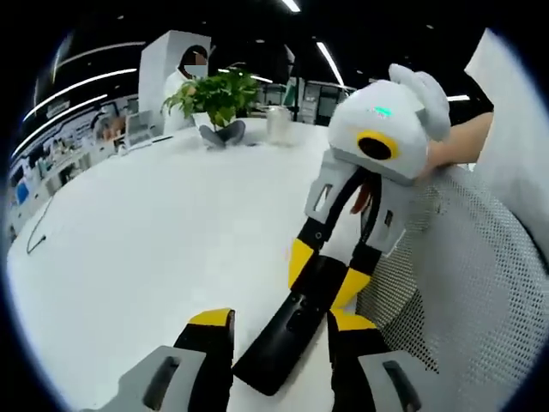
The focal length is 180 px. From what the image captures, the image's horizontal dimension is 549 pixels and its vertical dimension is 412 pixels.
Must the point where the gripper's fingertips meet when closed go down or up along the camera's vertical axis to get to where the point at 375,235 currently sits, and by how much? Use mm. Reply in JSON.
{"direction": "up", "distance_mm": 39}

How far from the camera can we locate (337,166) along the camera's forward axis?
0.14 meters

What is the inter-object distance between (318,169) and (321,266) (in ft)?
1.12

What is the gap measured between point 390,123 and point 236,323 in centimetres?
18.5

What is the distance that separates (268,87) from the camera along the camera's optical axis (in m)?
4.52

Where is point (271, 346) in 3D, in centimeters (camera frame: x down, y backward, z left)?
(8.9, -10.8, 1.0)

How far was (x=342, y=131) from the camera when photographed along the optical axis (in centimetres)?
10.0

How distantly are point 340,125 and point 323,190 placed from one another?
0.06 metres

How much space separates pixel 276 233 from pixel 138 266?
0.621 ft

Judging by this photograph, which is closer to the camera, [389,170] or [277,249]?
[389,170]

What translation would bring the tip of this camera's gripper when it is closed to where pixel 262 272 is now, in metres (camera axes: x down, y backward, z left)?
(0.004, -0.064, 0.021)

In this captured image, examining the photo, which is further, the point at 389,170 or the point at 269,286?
the point at 269,286

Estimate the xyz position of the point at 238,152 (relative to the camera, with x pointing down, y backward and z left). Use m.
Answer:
(-0.217, -0.525, 0.146)

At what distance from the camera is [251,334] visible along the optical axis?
132 mm

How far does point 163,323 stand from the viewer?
12.2 centimetres

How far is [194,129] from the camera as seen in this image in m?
0.97

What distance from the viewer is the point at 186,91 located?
0.47 m

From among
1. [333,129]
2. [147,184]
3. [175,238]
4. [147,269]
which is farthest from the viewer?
[147,184]

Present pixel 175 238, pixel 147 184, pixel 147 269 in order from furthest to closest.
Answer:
1. pixel 147 184
2. pixel 175 238
3. pixel 147 269

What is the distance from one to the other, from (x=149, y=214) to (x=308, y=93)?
6.31 metres

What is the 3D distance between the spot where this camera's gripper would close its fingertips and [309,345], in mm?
59

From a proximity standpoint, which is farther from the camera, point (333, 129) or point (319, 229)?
point (319, 229)

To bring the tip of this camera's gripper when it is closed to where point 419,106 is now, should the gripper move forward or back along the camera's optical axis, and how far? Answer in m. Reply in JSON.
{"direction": "back", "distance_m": 0.056}

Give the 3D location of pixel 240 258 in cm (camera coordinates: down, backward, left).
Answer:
(4.2, -20.0, 5.0)

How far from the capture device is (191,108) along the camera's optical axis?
495mm

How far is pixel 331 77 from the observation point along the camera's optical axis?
163.85 inches

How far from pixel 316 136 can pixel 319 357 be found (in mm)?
989
